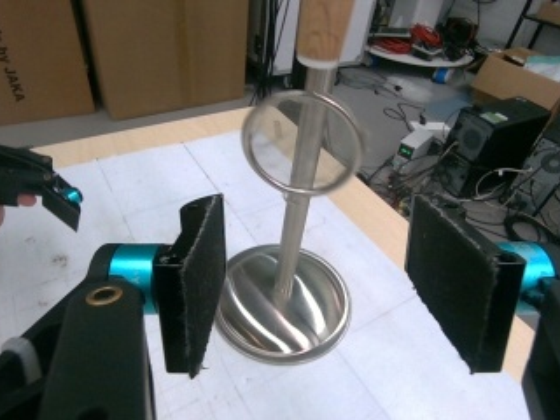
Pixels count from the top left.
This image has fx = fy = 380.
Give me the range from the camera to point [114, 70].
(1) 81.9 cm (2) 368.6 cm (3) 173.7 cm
(3) 173.7 cm

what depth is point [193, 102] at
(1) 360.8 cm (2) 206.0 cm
(2) 206.0 cm

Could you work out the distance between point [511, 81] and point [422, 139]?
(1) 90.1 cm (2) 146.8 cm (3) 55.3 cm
(1) 90.1 cm

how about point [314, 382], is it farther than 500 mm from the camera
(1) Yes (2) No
(2) No

